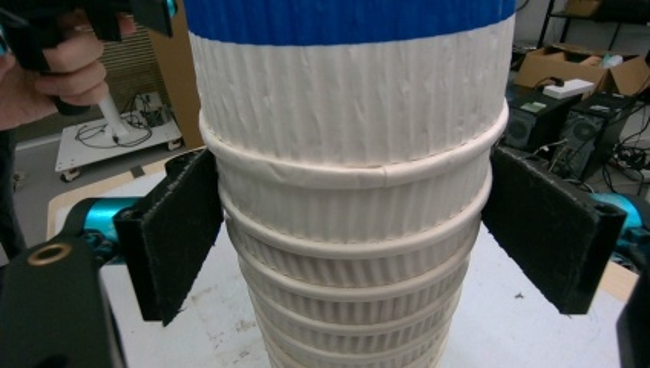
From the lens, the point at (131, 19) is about 250 mm away.
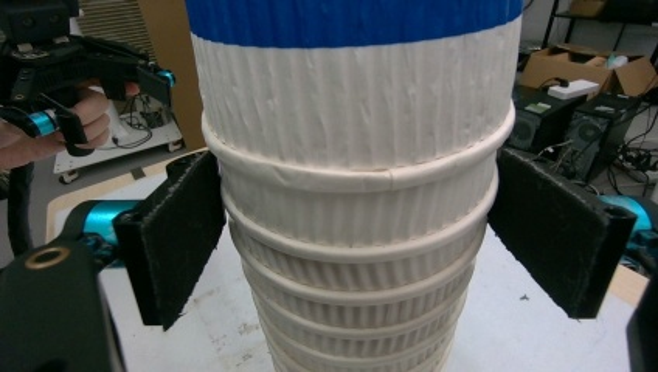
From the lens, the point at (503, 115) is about 62 mm away.
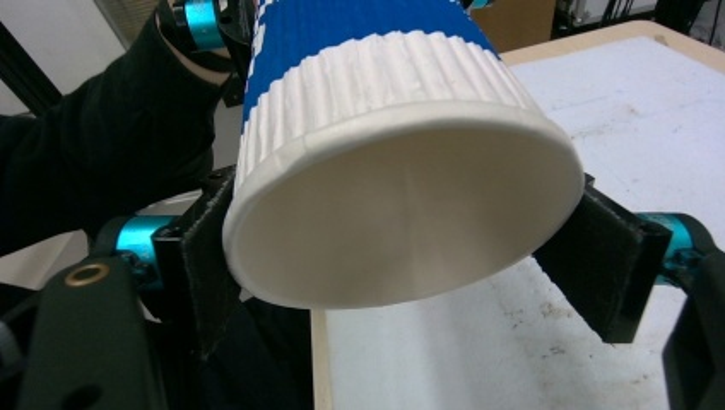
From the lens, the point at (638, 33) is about 569 mm away.
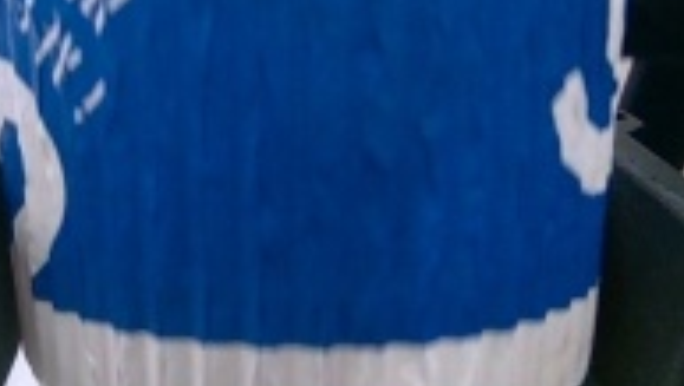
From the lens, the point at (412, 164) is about 68 mm away.
